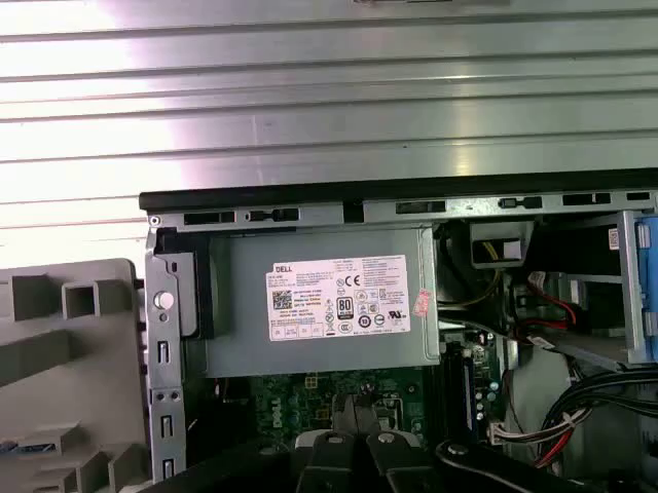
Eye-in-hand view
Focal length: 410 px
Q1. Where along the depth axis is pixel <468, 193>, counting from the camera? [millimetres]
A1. Approx. 217 millimetres.

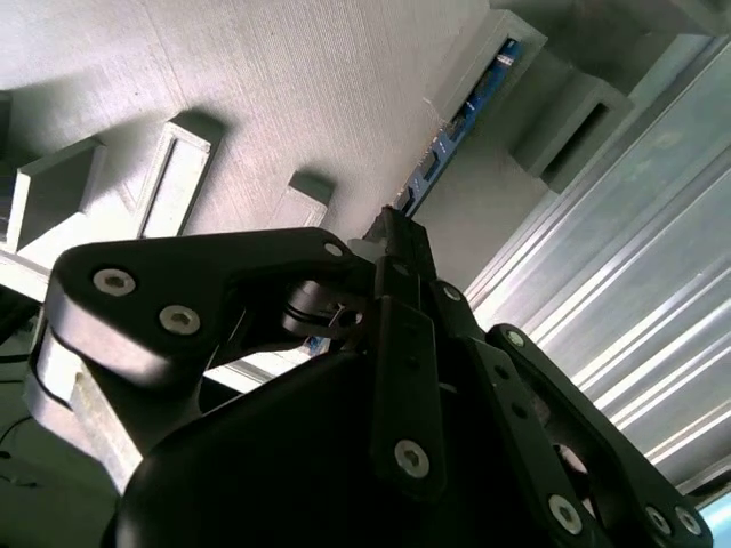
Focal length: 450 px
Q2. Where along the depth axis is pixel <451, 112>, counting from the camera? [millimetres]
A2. Approx. 142 millimetres.

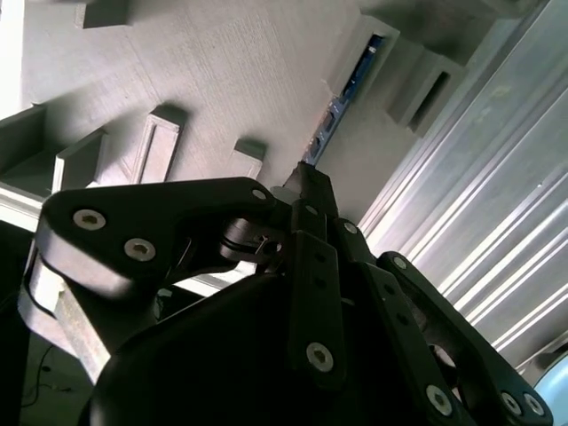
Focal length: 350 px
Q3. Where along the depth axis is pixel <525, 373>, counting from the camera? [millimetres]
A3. Approx. 274 millimetres.

